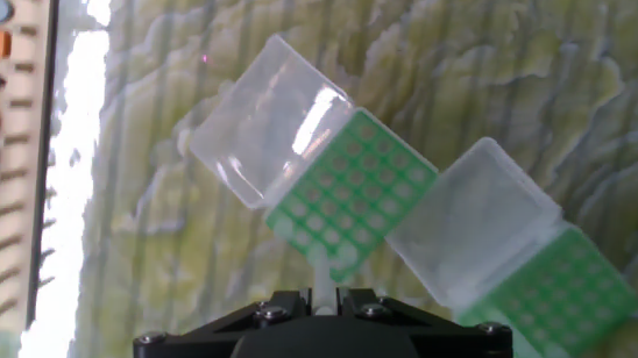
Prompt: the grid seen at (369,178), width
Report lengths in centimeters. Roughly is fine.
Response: About 8 centimeters

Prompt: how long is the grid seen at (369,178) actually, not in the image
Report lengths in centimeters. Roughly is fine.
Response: About 12 centimeters

